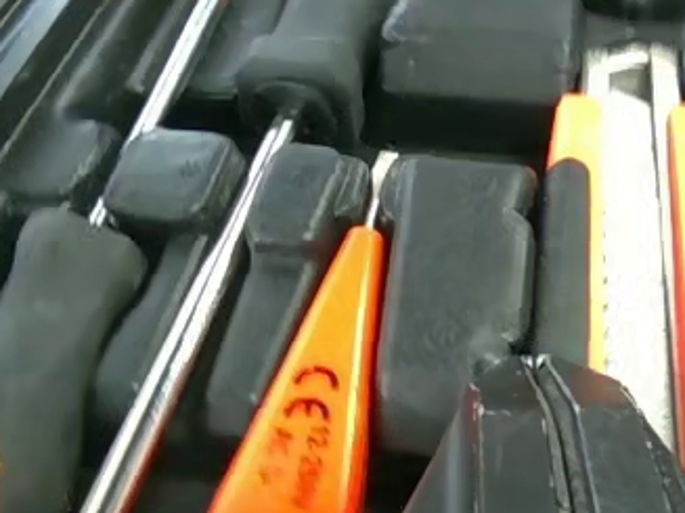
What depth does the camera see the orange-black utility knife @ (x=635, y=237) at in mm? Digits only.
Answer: 125
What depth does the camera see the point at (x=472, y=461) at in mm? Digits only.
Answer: 70
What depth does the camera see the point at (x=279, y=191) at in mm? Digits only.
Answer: 134
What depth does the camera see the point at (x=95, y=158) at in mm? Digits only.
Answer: 147
